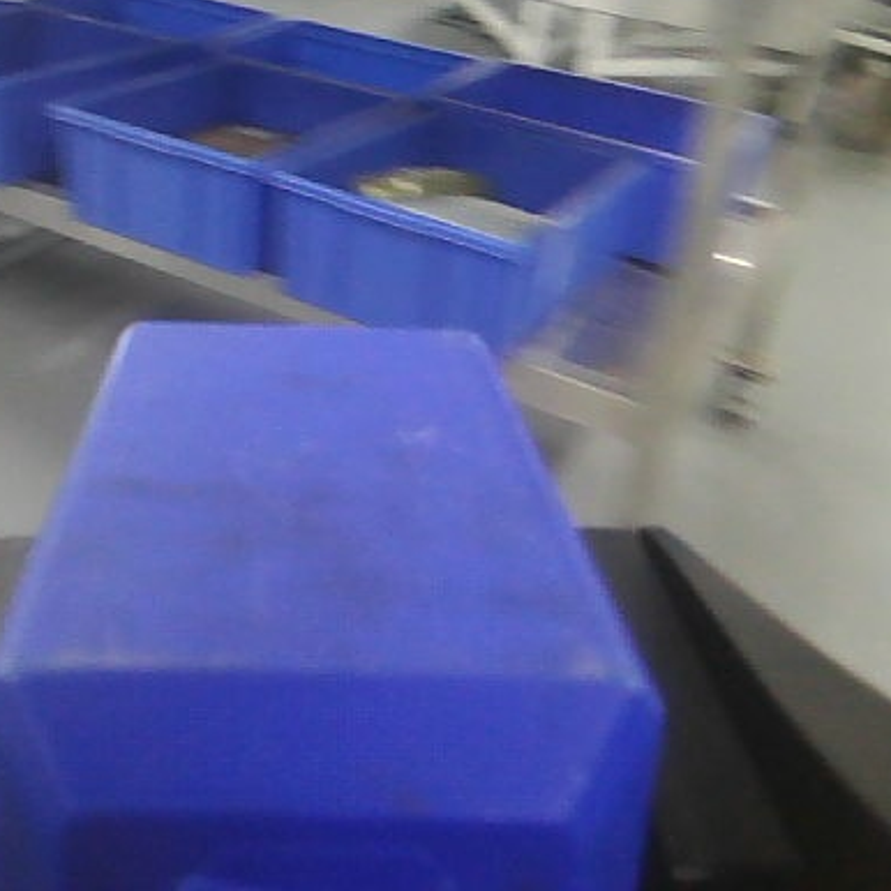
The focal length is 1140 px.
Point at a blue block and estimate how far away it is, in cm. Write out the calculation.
Pixel: (312, 649)
Endpoints: (10, 608), (612, 608)
Apparent size = 612 - 10 = 602 px
Physical size ≈ 4.1 cm
Distance from the camera = focal length · physical size / apparent size = 1140 · 4.1 / 602 = 7.8 cm
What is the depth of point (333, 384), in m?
0.11
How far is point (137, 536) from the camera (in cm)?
8.6
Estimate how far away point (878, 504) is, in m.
1.78
